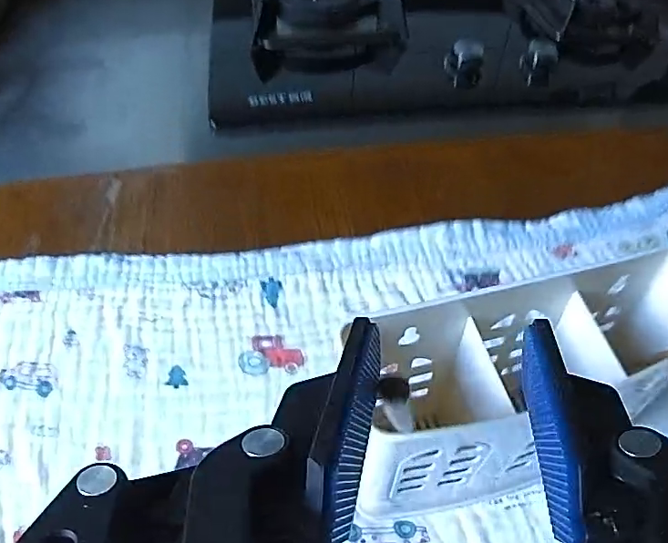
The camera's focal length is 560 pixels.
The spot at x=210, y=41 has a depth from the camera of 68.2 cm.
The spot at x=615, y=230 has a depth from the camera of 47.3 cm.
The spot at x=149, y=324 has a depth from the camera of 40.5 cm.
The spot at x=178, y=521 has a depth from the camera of 7.9 cm.
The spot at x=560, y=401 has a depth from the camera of 9.1 cm.
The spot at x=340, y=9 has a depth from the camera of 67.5 cm.
